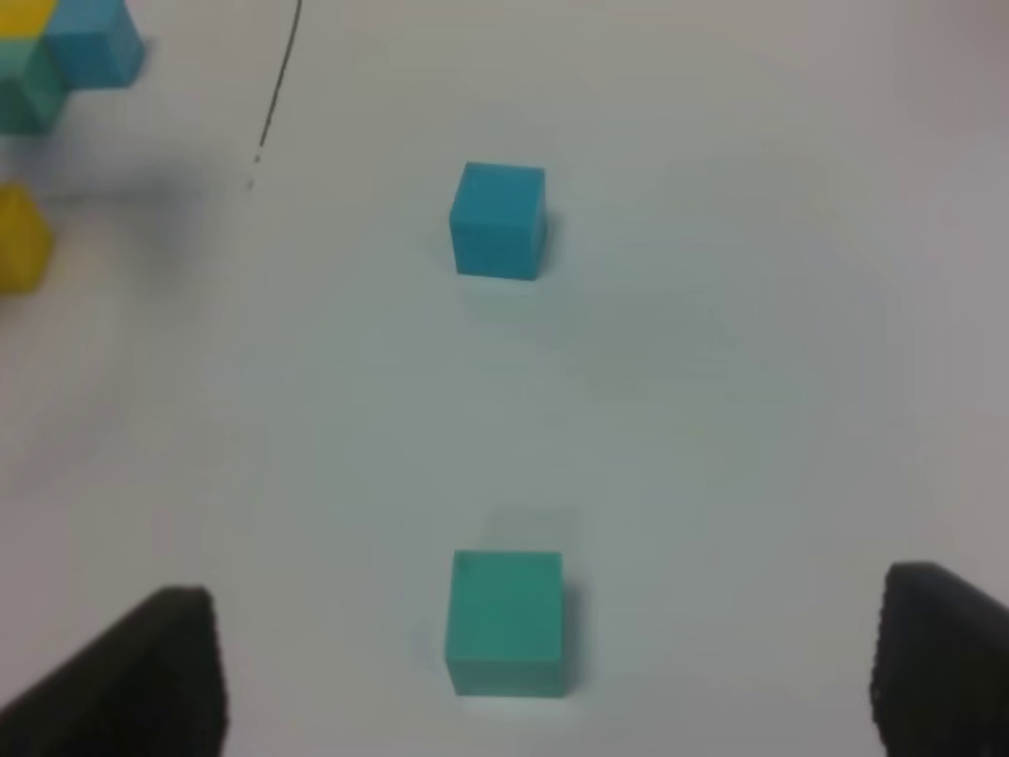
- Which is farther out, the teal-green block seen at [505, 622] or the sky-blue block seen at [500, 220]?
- the sky-blue block
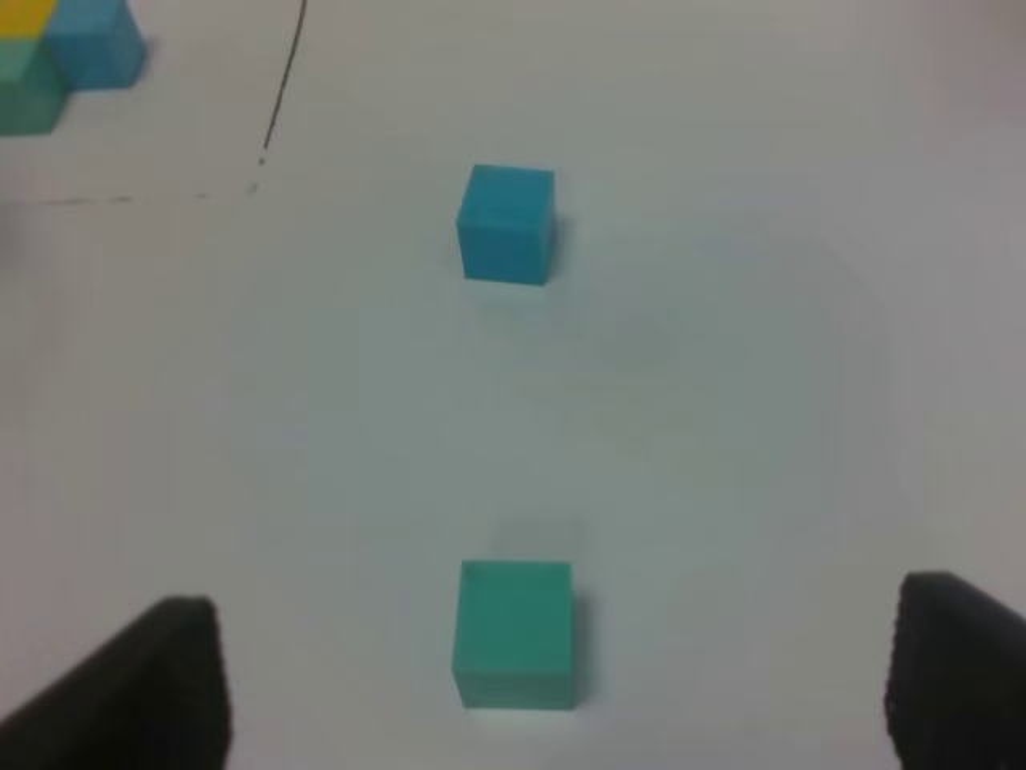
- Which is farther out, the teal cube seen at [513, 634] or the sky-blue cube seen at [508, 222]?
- the sky-blue cube
